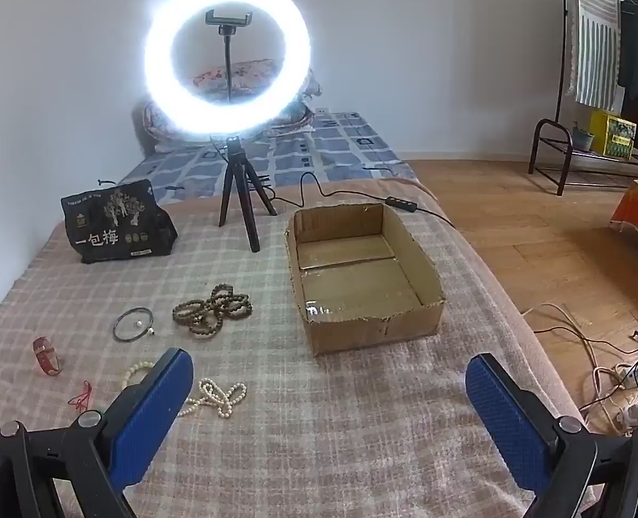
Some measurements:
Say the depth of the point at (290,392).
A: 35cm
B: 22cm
A
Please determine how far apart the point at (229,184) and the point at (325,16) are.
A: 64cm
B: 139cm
B
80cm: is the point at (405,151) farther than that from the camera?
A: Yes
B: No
A
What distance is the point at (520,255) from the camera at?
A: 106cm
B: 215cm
A
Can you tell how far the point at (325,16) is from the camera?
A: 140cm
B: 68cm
A
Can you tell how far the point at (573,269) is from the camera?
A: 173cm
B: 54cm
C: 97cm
C
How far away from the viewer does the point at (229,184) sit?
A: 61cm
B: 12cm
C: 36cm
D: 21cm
A
